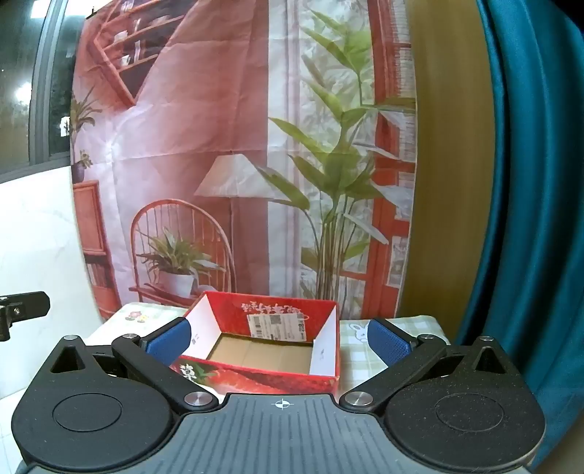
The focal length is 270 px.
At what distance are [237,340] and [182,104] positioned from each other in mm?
691

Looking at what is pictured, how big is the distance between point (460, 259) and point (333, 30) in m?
0.738

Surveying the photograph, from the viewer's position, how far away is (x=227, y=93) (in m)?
0.659

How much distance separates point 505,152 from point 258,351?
2.585 ft

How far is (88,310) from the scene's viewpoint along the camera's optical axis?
1130mm

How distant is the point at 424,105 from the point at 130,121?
910 millimetres

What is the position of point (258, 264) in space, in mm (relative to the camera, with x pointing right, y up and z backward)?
(-69, -30, -825)

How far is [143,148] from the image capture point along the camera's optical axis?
30.35 inches

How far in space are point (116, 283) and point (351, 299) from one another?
0.938 m

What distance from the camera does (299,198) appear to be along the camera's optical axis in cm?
72.7

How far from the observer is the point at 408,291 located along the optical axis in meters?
0.745

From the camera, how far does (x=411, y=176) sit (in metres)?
0.637

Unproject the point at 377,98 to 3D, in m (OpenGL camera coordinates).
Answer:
(0.244, 0.398, -0.586)

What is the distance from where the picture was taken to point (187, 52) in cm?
62.7

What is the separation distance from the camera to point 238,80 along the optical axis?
25.14 inches

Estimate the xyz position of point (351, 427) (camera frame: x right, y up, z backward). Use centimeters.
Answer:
(1.5, -3.6, -4.8)

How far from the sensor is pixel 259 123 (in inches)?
26.57

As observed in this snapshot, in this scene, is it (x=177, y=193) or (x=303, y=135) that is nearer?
(x=303, y=135)

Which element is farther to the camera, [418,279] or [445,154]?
[418,279]

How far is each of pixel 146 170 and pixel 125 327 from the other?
50.4 cm

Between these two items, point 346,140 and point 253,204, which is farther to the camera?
point 253,204
